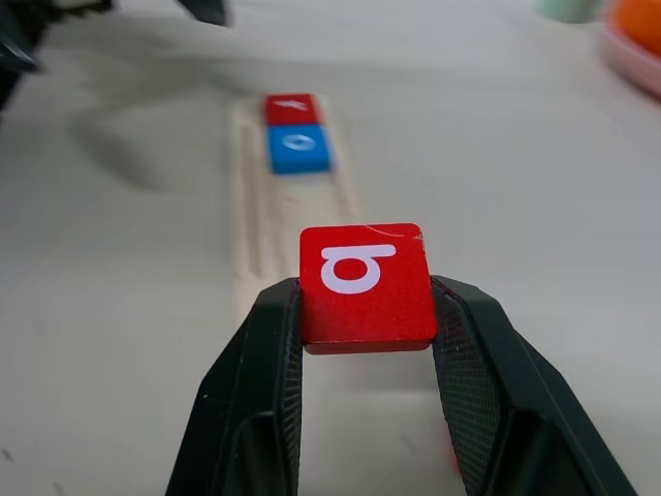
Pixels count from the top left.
Q1. What's the depth of the tray located at column 253, row 242 in this frame? No need to be exact. Spell it out.
A1. one hundred eighty-three millimetres

Q2. What's the depth of the surface at column 411, row 463 in this frame? No need to be exact. Spell it out.
A2. one hundred six millimetres

Q3. What's the depth of the surface at column 394, row 320 in this frame? No need to be exact. Spell it out.
A3. eighty-nine millimetres

Q4. What's the depth of the surface at column 302, row 320 in this frame? No need to be exact. Spell it out.
A4. ninety-one millimetres

